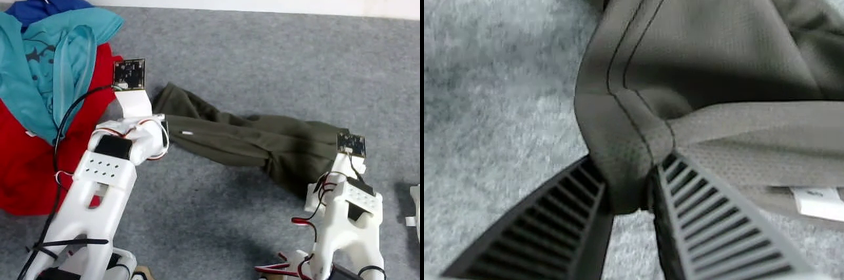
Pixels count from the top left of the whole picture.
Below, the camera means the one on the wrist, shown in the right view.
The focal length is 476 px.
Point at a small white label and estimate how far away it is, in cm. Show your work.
Position in the image: (822, 204)
Opposite edges: (821, 218), (823, 188)
Size in the image = √((823 - 821)² + (218 - 188)²) = 30 px
Actual size ≈ 1.1 cm
Depth = focal length × actual size / size in the image = 476 × 1.1 / 30 = 17.5 cm
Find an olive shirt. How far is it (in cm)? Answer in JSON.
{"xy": [739, 47], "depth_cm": 19.0}
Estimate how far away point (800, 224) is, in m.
0.20
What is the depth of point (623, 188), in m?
0.12
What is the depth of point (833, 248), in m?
0.20
